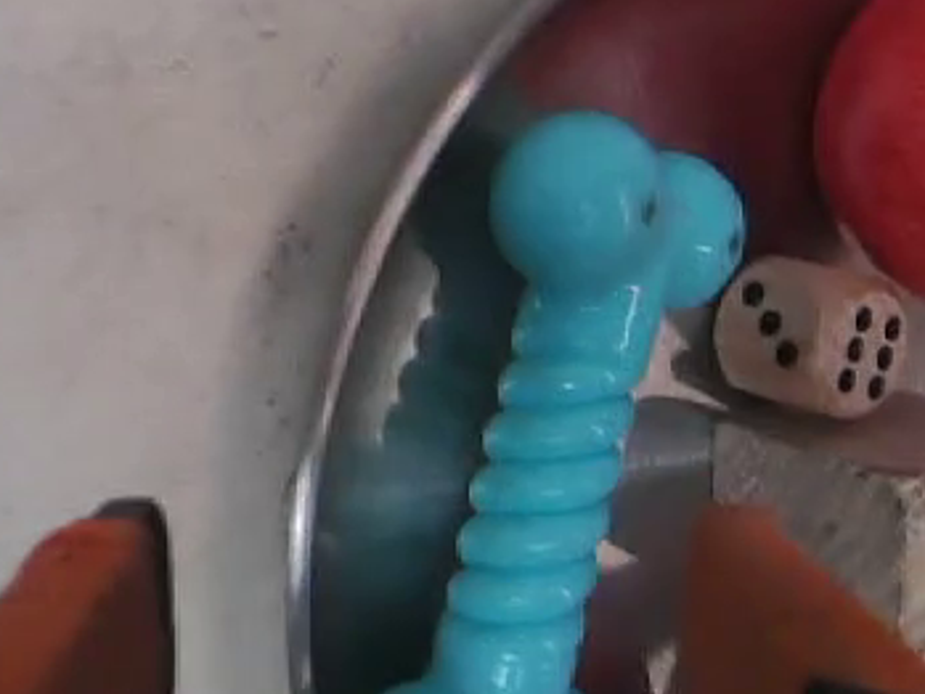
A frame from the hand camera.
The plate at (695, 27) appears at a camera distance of 25.8 cm.
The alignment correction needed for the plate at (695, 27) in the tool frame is 5.2 cm to the right and 2.2 cm up.
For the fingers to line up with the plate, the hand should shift 5.2 cm to the right.
